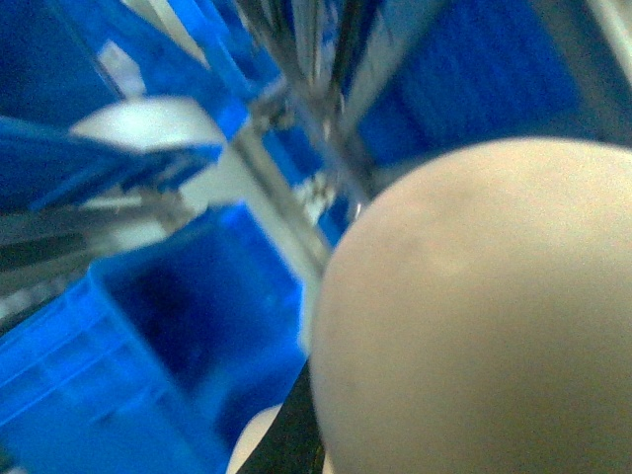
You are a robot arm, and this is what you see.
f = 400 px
the surface at (267, 436)–the surface at (483, 288) distance ... 5.1 cm
the surface at (537, 172) distance from viewpoint ... 7.5 cm
the surface at (616, 250) camera depth ... 6.3 cm
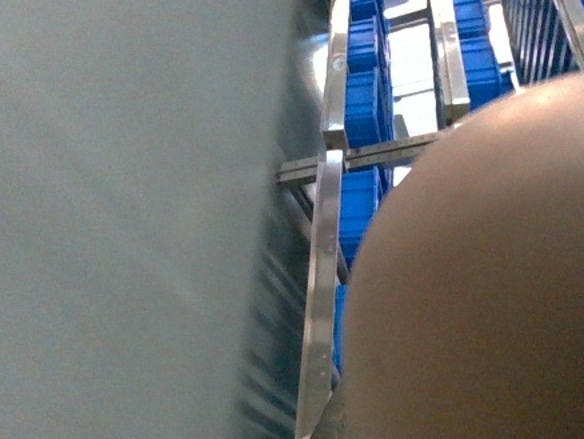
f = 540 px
the surface at (455, 171)–the surface at (572, 176) distance ... 1.5 cm
the surface at (466, 326) distance from viewpoint ... 5.8 cm
the surface at (572, 176) camera depth ... 5.8 cm
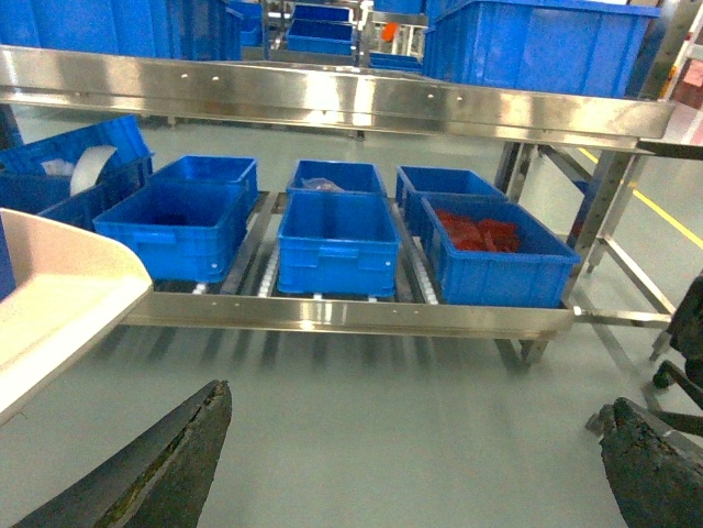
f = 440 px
the surface at (37, 20)–the surface at (162, 499) distance ... 99.2 cm
the surface at (529, 35) distance from viewpoint ... 81.8 cm
the surface at (580, 96) camera depth ... 85.6 cm
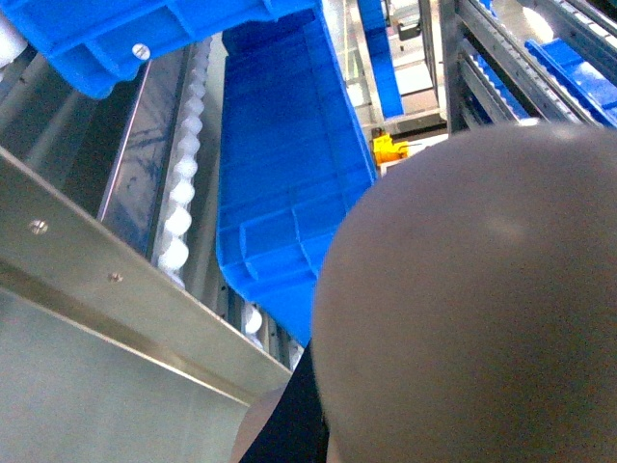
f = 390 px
the surface at (344, 365)–the surface at (361, 381) distance ... 0.4 cm
the surface at (435, 227) distance from viewpoint ... 6.1 cm
the surface at (361, 381) camera depth ... 6.4 cm
